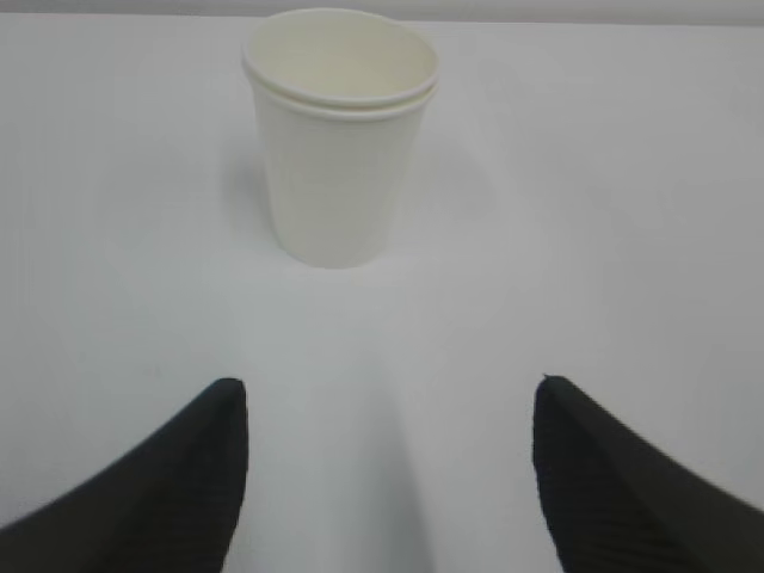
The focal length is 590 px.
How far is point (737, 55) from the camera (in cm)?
47.2
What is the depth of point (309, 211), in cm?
23.5
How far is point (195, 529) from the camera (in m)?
0.089
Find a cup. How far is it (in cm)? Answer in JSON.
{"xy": [340, 136], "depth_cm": 20.4}
